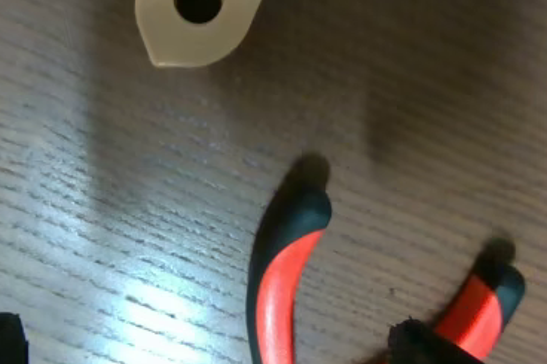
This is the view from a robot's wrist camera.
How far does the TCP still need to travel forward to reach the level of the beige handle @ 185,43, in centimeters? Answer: 3.5 centimeters forward.
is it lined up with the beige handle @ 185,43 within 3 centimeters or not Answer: No
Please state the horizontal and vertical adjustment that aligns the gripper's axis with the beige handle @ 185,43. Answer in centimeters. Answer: 0.5 centimeters left; 5.1 centimeters up.
